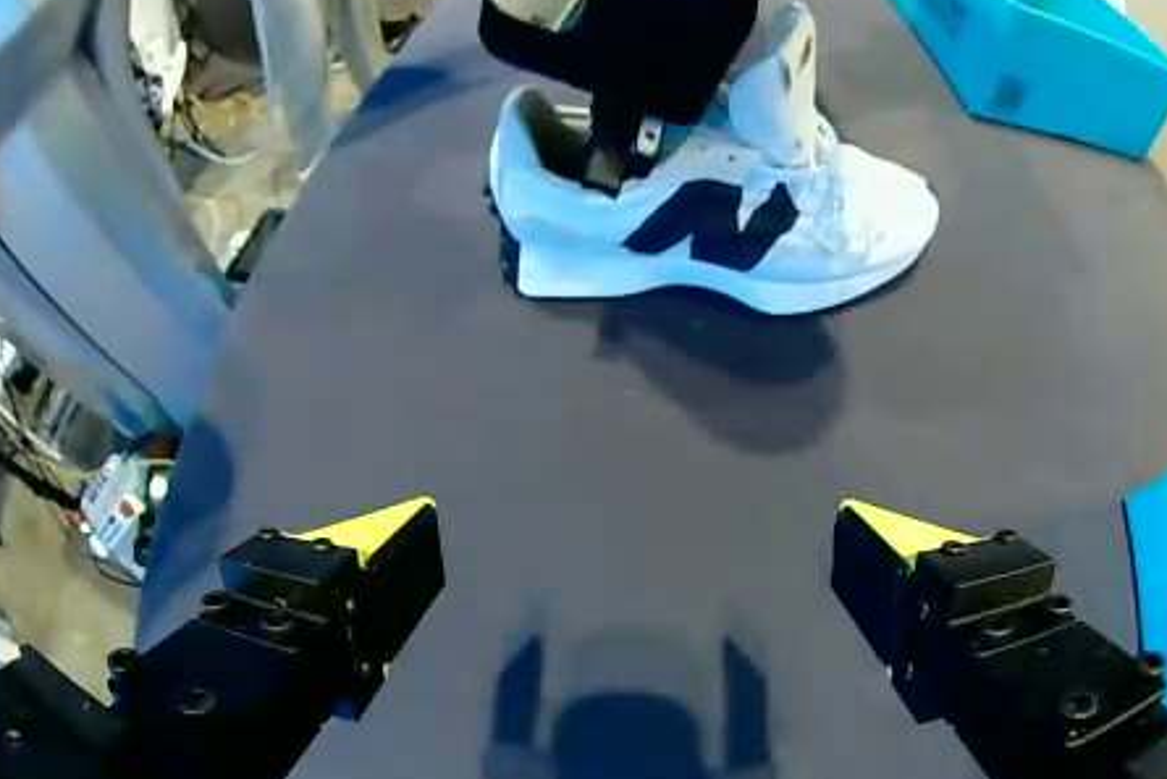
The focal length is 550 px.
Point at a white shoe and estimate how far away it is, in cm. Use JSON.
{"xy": [811, 216], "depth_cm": 30.8}
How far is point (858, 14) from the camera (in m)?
0.617
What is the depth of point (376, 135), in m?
0.461
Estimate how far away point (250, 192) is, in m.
1.584
